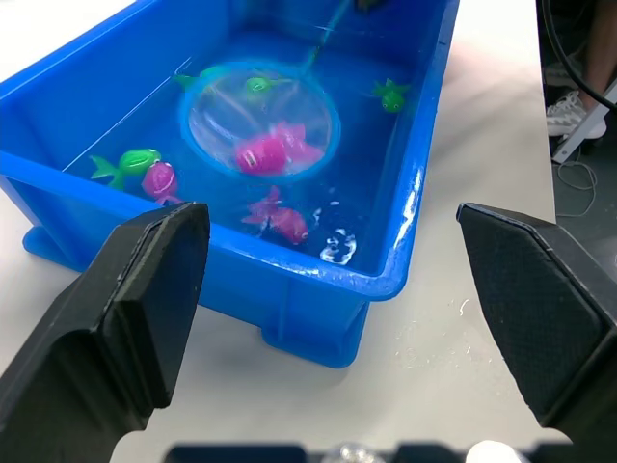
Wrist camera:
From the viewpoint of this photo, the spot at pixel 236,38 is 291 mm away.
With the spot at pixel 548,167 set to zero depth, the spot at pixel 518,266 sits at -213 mm.
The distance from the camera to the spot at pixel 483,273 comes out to 88 mm.
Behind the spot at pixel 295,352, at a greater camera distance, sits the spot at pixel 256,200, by 28 mm.
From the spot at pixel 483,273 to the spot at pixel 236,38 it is 277 mm.
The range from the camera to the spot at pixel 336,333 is 153 mm.
